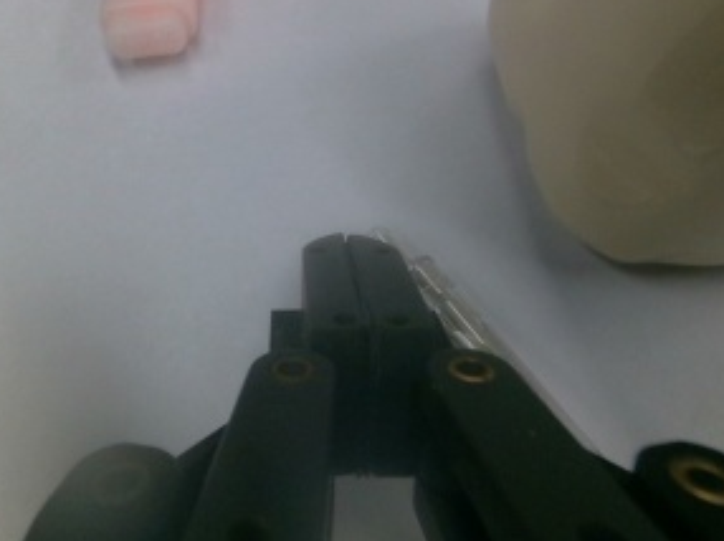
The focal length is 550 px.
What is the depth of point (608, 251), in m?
0.102
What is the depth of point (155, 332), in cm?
11.6
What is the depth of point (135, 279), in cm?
12.2
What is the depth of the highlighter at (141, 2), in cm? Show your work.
Real span ≈ 2.5 cm
Opposite edges: (105, 2), (198, 2)
Span in pixels = 198 - 105 = 93 px
Depth = focal length * real span / span in pixels = 550 * 2.5 / 93 = 14.8 cm
